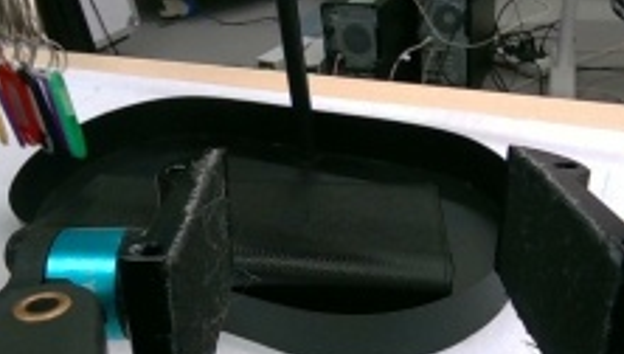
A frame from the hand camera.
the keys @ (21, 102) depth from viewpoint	309 millimetres
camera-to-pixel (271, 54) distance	1964 millimetres
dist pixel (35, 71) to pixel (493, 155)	229 millimetres
